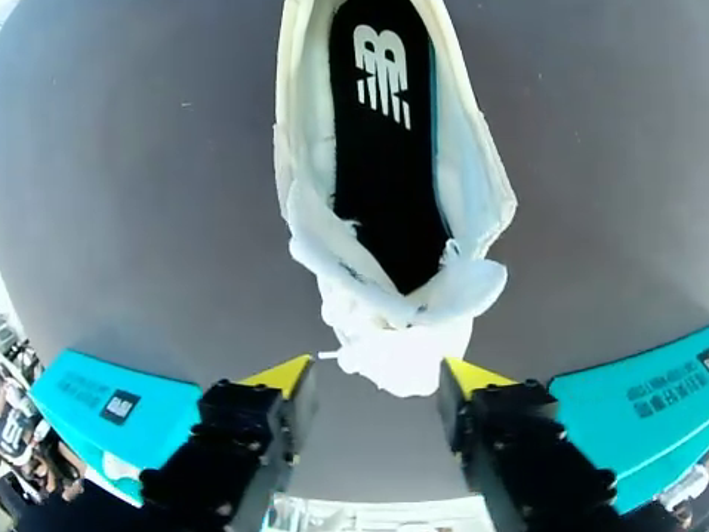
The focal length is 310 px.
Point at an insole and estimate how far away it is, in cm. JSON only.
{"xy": [378, 43], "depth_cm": 14.1}
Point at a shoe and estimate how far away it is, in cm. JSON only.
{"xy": [398, 199], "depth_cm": 17.8}
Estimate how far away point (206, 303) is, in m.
0.258
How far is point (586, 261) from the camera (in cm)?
22.8
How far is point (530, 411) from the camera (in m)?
0.071
